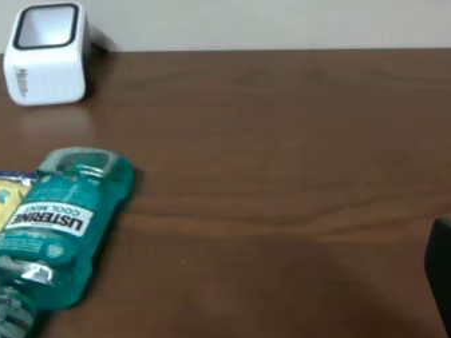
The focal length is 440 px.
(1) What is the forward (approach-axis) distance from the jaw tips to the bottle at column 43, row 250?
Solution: Roughly 0.131 m.
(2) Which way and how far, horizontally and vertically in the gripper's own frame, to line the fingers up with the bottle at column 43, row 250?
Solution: Left by 0.093 m, down by 0.116 m.
